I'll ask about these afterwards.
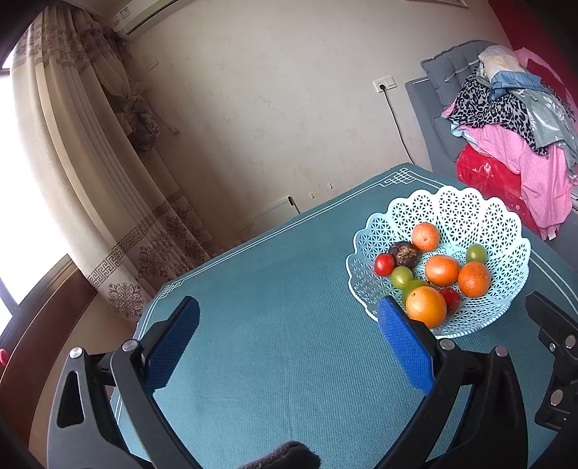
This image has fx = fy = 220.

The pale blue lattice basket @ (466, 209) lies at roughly 22.6 centimetres from the camera.
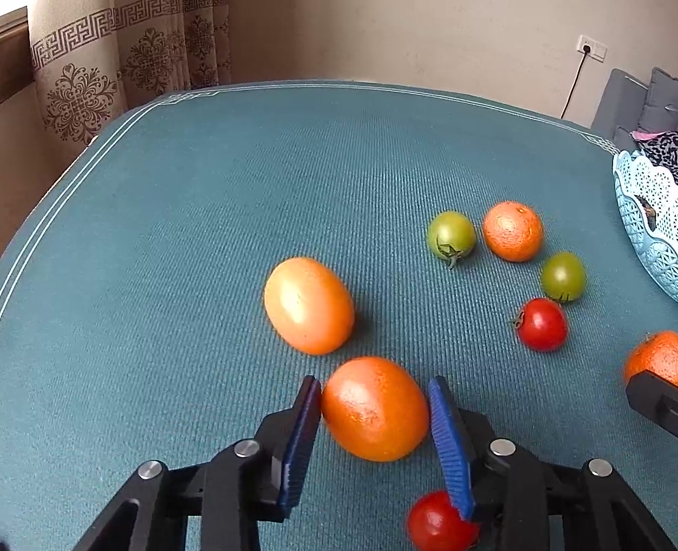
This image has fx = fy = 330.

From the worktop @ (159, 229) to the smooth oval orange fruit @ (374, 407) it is 18.1 centimetres.
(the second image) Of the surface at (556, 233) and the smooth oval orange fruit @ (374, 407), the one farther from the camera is the surface at (556, 233).
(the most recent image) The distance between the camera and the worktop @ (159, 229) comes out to 20.1 centimetres.
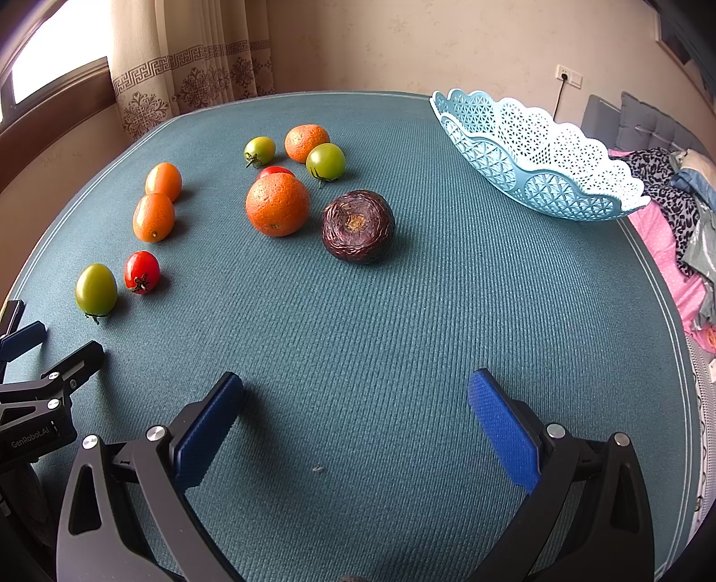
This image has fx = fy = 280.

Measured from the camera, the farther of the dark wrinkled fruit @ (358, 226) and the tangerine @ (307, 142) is the tangerine.
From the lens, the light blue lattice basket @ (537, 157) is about 23.2 centimetres away.
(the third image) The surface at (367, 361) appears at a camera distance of 11.7 centimetres.
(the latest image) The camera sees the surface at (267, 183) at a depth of 14.0 centimetres.
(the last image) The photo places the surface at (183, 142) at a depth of 29.1 centimetres.
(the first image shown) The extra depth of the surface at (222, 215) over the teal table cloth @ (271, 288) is 109.8 centimetres.
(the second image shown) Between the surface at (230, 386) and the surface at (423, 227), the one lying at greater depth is the surface at (423, 227).
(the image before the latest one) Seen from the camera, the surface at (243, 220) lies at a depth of 20.6 centimetres.
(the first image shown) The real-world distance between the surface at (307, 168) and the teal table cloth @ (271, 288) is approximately 116.0 centimetres.
